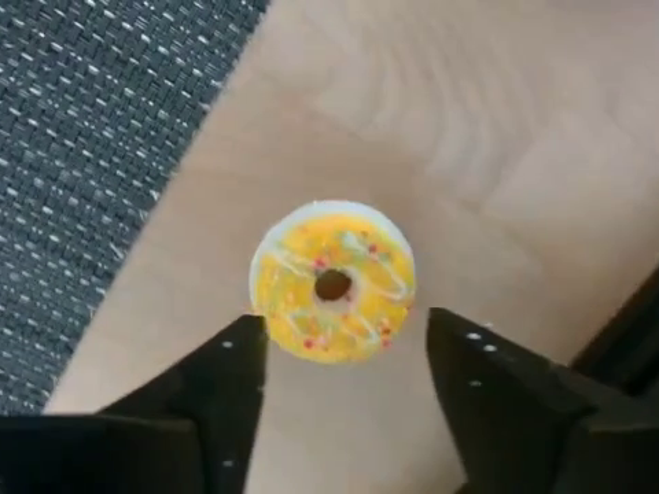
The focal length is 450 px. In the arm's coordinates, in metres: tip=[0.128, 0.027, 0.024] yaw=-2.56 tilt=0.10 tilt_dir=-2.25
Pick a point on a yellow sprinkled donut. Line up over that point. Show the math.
Yellow sprinkled donut: pixel (332, 275)
Spot straight below the gripper: (333, 286)
Gap right in the image ≈ -0.001 m
Gap up in the image ≈ 0.004 m
Image right, in the arm's axes = (cos(yaw), sin(yaw)) = (cos(-2.56), sin(-2.56)) = (-0.836, -0.549)
Image up, in the arm's axes = (-sin(yaw), cos(yaw)) = (0.549, -0.836)
Move = gap right × image right + gap up × image up = -0.001 × (-0.836, -0.549) + 0.004 × (0.549, -0.836) = (0.003, -0.003) m
Target = tip + move = (0.128, 0.027) + (0.003, -0.003) = (0.131, 0.024) m
Distance to move = √(0.003² + (-0.003)²) = 0.004 m
Lined up already (within 0.02 m)? 0.004 < 0.02, so yes
